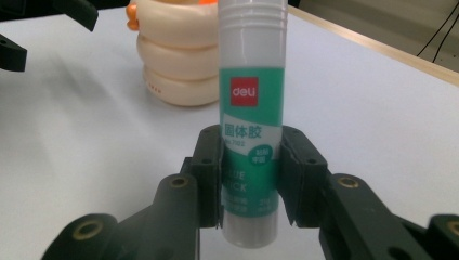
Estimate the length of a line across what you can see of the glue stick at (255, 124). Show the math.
Actual size: about 2.3 cm
Opposite edges: (220, 124), (280, 124)
Apparent size = 280 - 220 = 60 px
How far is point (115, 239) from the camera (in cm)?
5.5
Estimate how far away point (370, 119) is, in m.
0.250
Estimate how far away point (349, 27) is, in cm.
146.2
